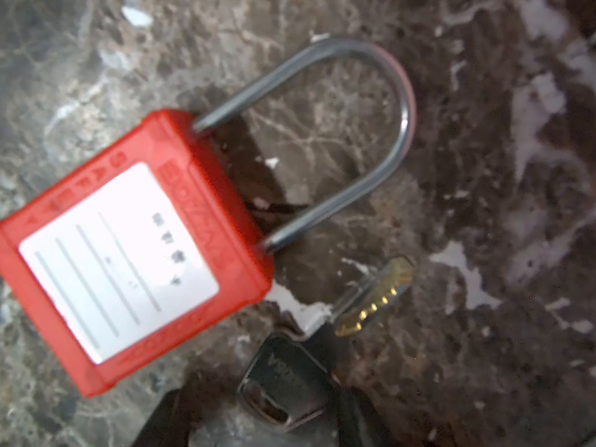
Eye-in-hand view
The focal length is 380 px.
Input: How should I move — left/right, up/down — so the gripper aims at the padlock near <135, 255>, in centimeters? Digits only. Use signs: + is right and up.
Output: -2.3, +4.3
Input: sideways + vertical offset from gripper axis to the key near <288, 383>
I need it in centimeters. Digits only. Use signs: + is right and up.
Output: +0.8, +0.5
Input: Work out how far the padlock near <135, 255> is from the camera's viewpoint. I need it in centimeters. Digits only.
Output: 7.5
